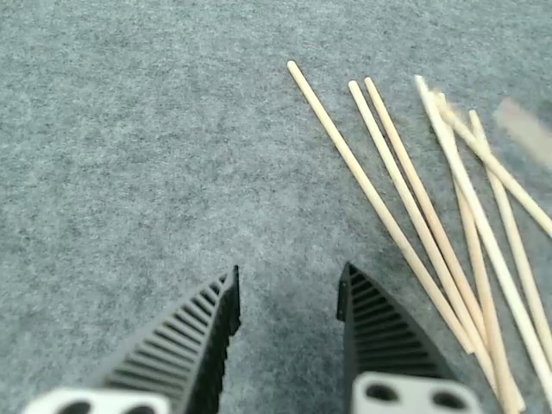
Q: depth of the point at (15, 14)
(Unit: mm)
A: I'd estimate 264 mm.
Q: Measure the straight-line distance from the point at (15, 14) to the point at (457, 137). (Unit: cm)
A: Roughly 30.4 cm in a straight line.
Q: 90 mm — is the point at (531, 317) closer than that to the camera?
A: no
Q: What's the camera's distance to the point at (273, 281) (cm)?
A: It's 18.7 cm away.
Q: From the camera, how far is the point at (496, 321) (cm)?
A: 18.5 cm, roughly.
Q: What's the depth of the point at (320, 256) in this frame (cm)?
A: Close to 19.5 cm.
